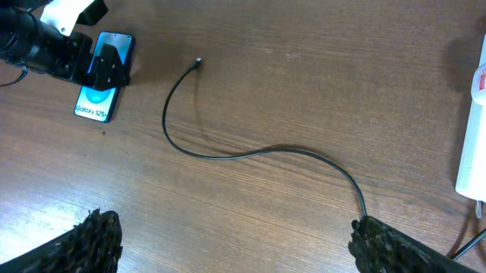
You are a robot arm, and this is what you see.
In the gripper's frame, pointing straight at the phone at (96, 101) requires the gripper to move down.
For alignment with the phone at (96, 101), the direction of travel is left.
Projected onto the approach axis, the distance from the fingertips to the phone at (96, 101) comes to 33.2 centimeters.
